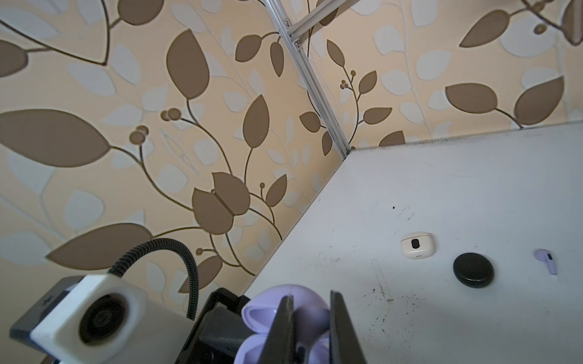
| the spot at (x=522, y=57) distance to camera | 41 cm. |
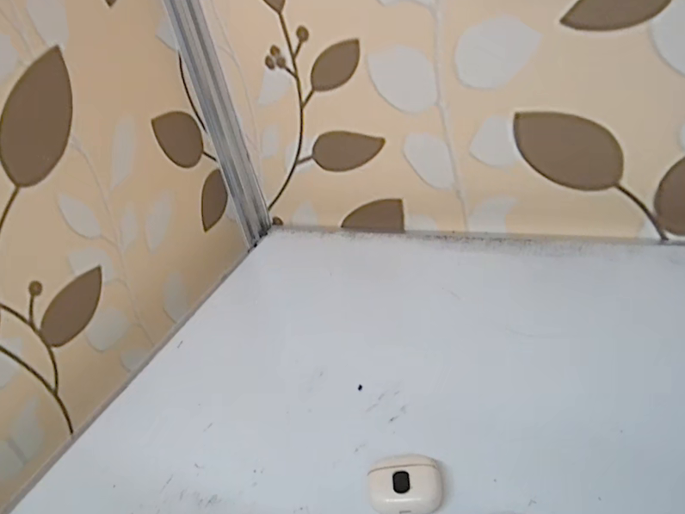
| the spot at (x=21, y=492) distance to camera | 59 cm. |
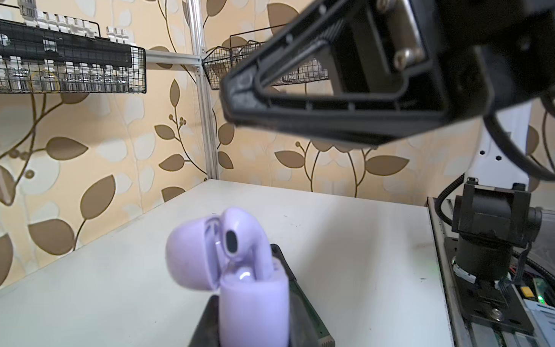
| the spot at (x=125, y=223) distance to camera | 69 cm. |
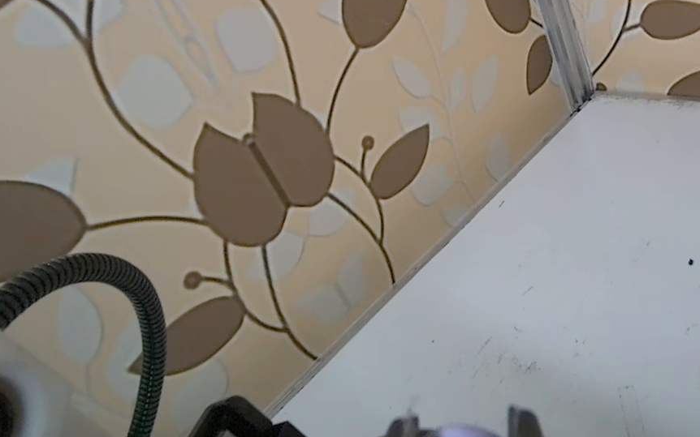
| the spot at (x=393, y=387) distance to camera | 54 cm. |
